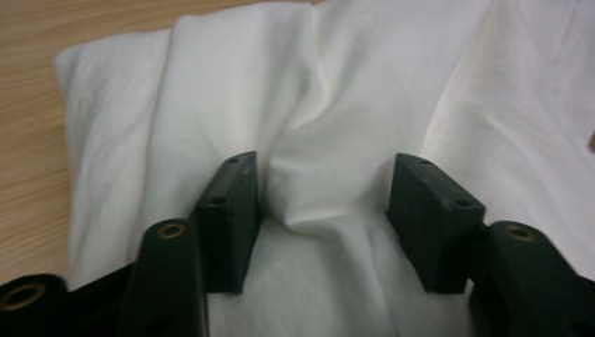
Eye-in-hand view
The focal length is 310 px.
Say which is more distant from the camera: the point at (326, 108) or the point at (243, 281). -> The point at (326, 108)
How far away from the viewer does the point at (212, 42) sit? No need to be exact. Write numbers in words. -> One hundred twelve millimetres
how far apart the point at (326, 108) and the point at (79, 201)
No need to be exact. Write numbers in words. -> Eighty-five millimetres
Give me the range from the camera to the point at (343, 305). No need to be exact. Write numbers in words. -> Eighty millimetres
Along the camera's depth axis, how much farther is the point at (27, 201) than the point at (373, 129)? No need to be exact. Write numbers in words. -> Thirty-eight millimetres
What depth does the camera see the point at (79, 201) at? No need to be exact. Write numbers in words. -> Ninety-six millimetres
